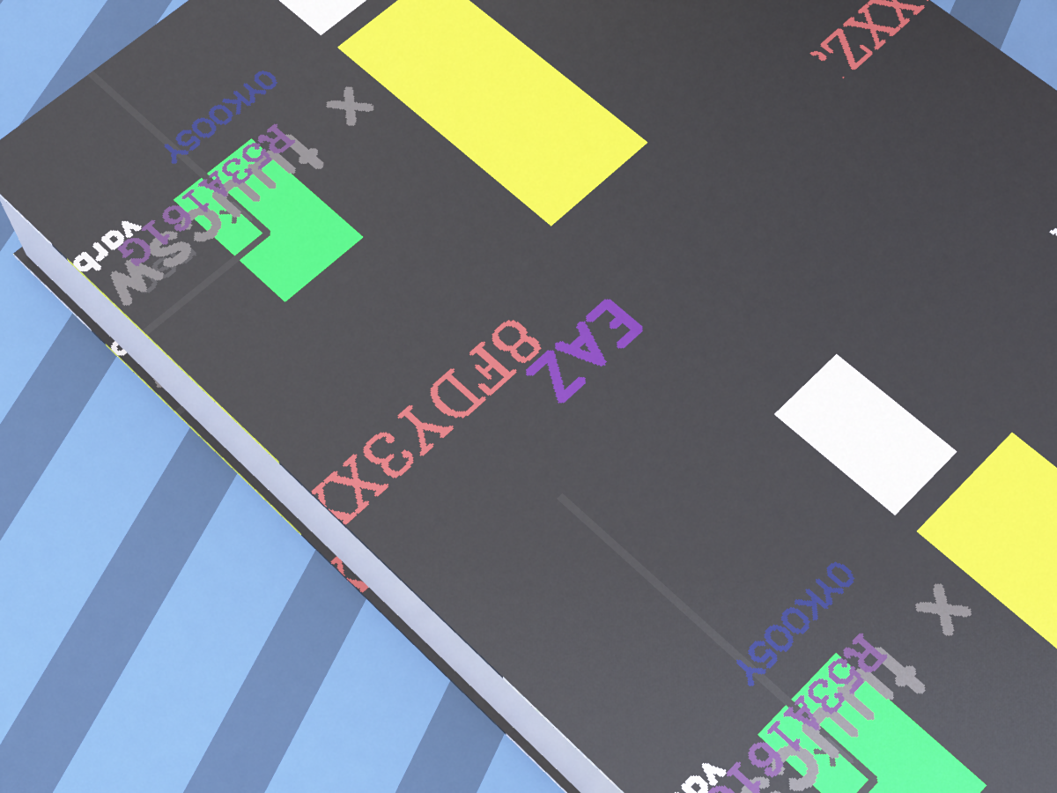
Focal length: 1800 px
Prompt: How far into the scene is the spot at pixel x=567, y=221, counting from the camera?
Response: 29.1 cm

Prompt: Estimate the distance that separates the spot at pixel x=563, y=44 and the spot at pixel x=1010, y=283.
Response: 8.5 cm

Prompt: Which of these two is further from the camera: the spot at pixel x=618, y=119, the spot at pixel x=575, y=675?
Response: the spot at pixel x=618, y=119

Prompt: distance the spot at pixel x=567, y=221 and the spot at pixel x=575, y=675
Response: 7.6 cm

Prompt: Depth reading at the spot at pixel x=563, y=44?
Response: 30.7 cm

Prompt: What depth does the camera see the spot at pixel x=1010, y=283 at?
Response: 28.6 cm

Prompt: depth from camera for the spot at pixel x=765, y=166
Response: 29.6 cm

